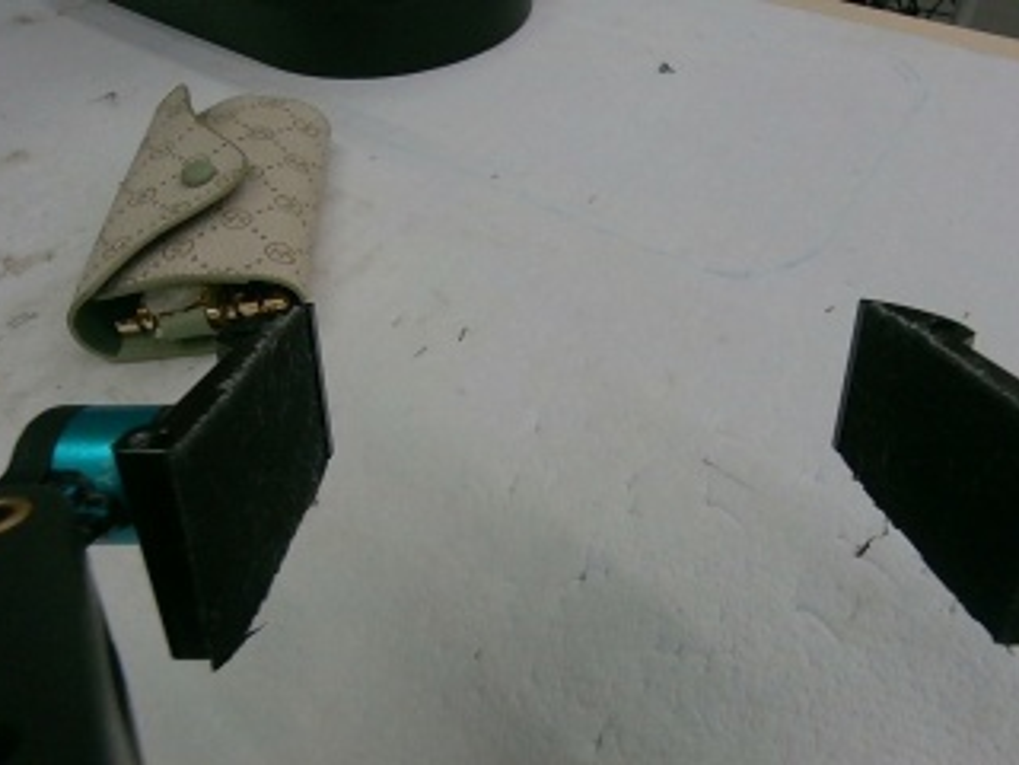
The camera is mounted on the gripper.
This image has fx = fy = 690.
How wide is the beige patterned key pouch at (199, 262) from the gripper's point of view? (in cm) Just the number. Answer: 5.6
